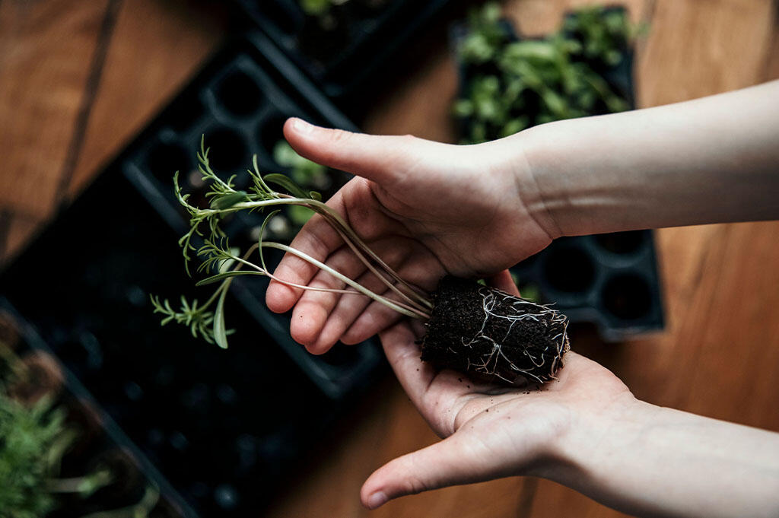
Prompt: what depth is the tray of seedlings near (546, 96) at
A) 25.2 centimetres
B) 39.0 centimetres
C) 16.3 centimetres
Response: B

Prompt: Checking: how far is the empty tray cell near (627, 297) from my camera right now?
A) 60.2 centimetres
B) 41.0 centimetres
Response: B

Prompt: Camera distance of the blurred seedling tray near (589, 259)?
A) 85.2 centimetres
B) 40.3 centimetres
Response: B

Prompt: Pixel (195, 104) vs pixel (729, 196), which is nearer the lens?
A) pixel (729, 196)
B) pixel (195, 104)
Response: A

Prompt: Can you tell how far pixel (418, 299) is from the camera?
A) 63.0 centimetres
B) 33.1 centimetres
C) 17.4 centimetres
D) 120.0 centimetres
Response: B

